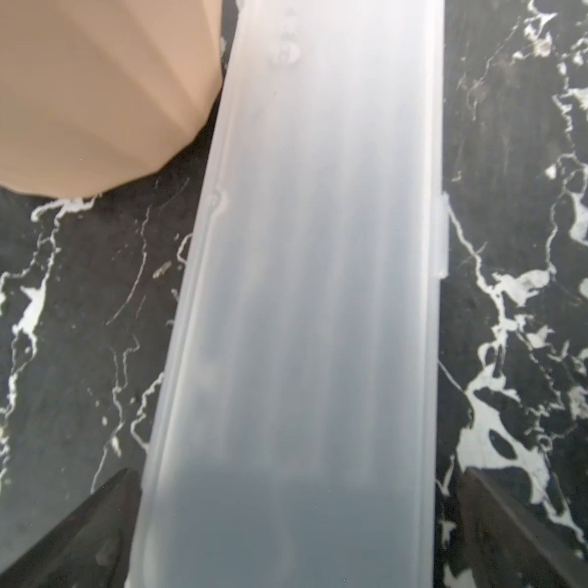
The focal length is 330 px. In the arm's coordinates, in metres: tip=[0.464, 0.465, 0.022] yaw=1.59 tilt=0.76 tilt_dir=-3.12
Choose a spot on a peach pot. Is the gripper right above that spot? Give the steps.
Peach pot: pixel (22, 91)
Spot straight below the gripper: (302, 485)
Error right in the image ~ -0.059 m
Error up in the image ~ 0.079 m
Image right, in the arm's axes = (cos(yaw), sin(yaw)) = (cos(1.59), sin(1.59)) = (-0.019, 1.000)
Image up, in the arm's axes = (-sin(yaw), cos(yaw)) = (-1.000, -0.019)
Move = error right * image right + error up * image up = -0.059 * (-0.019, 1.000) + 0.079 * (-1.000, -0.019) = (-0.078, -0.061) m
New position = tip + move = (0.464, 0.465) + (-0.078, -0.061) = (0.386, 0.404) m
Length of the move = sqrt((-0.078)**2 + (-0.061)**2) = 0.099 m
Lined up (within 0.02 m)? 0.099 >= 0.02, so no
